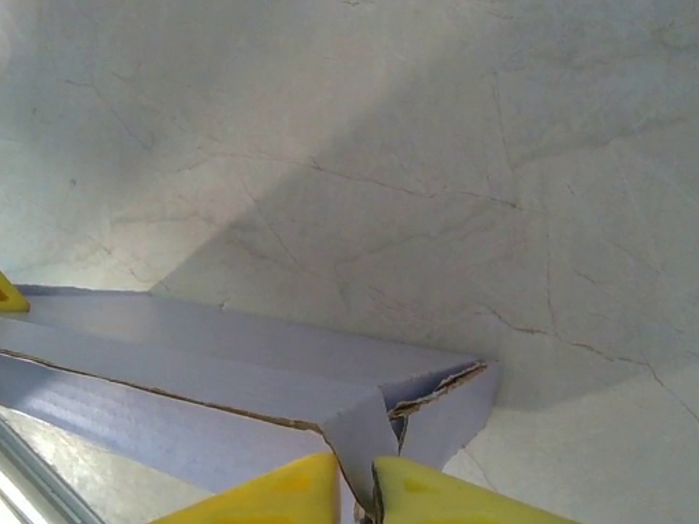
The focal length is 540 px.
**Question:** Estimate the camera's range to the spot at (x=692, y=341). A rough figure will do.
**Answer:** 20 cm

**Question:** How far back from the lens is the spot at (x=160, y=329)? A rough figure will do.
**Answer:** 20 cm

**Question:** Where along the depth axis is the spot at (x=164, y=502), counting from the camera? A rough figure will do.
**Answer:** 31 cm

**Question:** Report the depth value at the spot at (x=283, y=158). A rough figure will do.
**Answer:** 28 cm

**Question:** How far away does the spot at (x=553, y=246) sit from the point where this was shot? A rough figure will do.
**Answer:** 22 cm

**Question:** How far back from the lens is the spot at (x=71, y=337)? A rough figure will do.
**Answer:** 15 cm

**Question:** What's the z-distance of the spot at (x=590, y=18) from the camera? A rough figure will do.
**Answer:** 22 cm

**Question:** Roughly how far is the spot at (x=590, y=18) from the spot at (x=553, y=246) in the actual scene? A rough figure will do.
**Answer:** 9 cm

